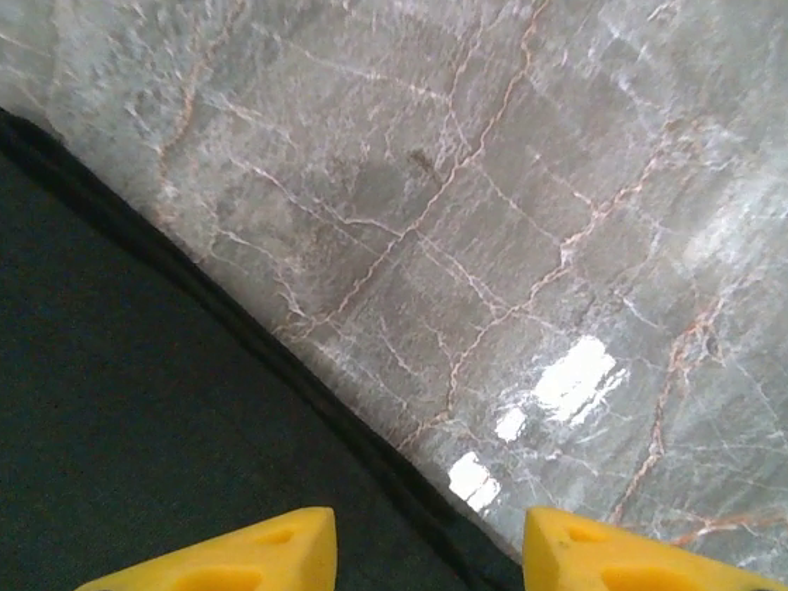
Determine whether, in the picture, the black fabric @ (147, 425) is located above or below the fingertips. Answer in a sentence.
In the picture, the black fabric @ (147, 425) is above the fingertips.
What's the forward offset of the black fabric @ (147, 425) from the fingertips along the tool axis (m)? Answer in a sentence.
The gripper's remaining advance to be level with the black fabric @ (147, 425) is 0.033 m.
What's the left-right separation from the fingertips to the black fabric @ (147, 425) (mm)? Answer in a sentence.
The lateral offset of the black fabric @ (147, 425) from the gripper fingertips is 64 mm left.
